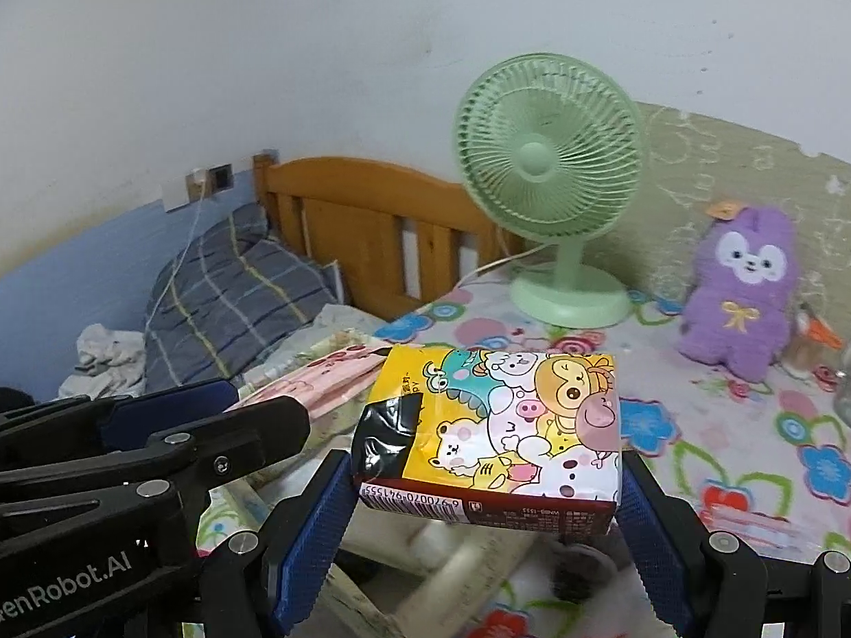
**how wide would u say the cartoon tissue pack @ 497,429 is
[cm]**
5.1

**What's the range from the camera to the cartoon tissue pack @ 497,429 (cm)?**
11.1

